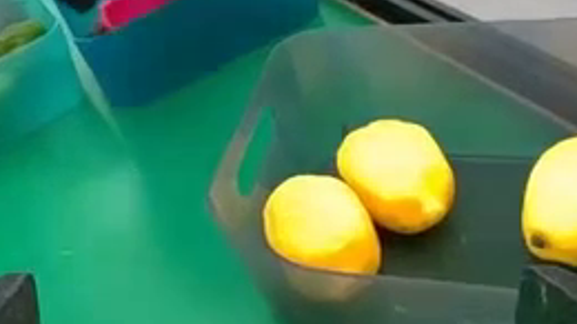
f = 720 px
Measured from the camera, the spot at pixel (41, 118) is 21.2 in away.
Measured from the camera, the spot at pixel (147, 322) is 15.1 in away.
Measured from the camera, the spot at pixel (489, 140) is 16.2 in away.
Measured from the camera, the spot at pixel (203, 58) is 20.9 in away.
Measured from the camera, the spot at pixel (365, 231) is 13.4 in away.
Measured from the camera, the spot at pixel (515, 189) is 15.3 in away.
